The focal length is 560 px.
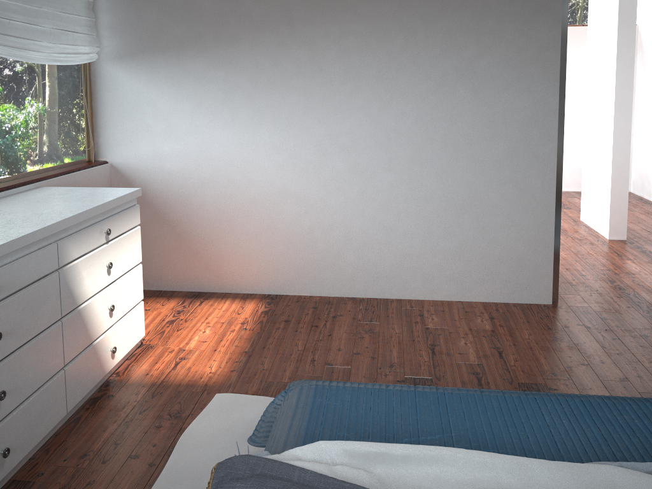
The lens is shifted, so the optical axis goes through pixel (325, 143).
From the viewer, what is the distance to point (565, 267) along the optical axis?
4360 millimetres

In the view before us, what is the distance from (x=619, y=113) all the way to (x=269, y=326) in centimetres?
369

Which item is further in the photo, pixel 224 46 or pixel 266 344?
pixel 224 46

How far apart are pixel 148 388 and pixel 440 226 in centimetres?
199

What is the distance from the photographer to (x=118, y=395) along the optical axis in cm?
259

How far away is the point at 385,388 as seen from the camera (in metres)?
2.07

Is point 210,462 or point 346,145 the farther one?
point 346,145

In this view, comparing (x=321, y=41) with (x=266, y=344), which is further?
(x=321, y=41)

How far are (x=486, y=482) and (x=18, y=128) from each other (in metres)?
2.86

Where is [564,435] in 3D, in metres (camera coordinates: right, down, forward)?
(0.76, 0.93, 1.78)

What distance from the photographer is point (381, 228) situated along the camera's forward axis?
370 cm

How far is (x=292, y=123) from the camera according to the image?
3.70 m

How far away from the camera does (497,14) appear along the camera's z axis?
348cm

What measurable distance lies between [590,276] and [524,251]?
93 centimetres

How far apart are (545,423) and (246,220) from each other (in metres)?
2.37

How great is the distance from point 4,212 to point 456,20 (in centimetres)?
270

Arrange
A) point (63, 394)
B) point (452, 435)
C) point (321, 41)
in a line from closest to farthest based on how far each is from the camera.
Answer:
point (452, 435) → point (63, 394) → point (321, 41)

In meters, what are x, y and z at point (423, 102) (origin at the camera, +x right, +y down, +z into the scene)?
(0.63, -0.26, 3.58)

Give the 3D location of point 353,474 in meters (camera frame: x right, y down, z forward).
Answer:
(0.07, 0.88, 1.49)

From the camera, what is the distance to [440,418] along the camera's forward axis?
1.88 meters

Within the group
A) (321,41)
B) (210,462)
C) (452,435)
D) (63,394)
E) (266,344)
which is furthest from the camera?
(321,41)

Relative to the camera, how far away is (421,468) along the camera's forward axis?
1544 millimetres

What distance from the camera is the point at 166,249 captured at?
3893 mm
